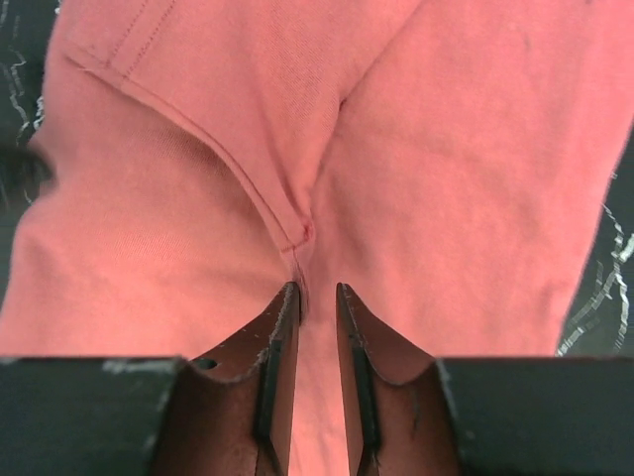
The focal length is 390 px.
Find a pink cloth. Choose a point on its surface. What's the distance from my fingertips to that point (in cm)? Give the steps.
Where the fingertips would meet: at (316, 293), depth: about 14.9 cm
Pink cloth: at (417, 153), depth: about 15.1 cm
Ahead = object depth - fingertip depth = 15.1 - 14.9 = 0.2 cm
Right of the fingertips: about 3.9 cm
Down from the fingertips: about -5.4 cm
Total distance = sqrt(ahead^2 + right^2 + down^2) = sqrt(0.2^2 + 3.9^2 + (-5.4)^2) = 6.7 cm
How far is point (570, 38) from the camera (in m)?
0.148
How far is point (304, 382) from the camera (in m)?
0.162
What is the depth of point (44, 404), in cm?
3.2
